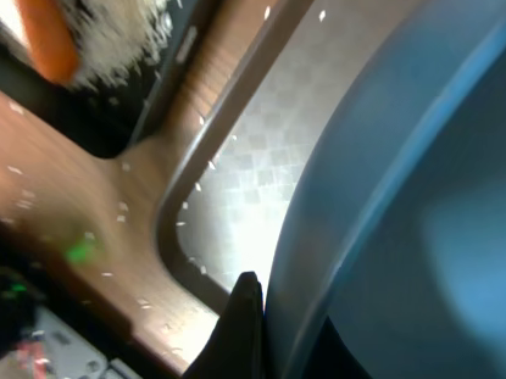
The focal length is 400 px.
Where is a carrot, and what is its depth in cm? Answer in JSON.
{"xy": [51, 44], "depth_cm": 26.7}
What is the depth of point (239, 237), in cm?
28.6
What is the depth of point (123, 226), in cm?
31.4
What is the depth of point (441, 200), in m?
0.117
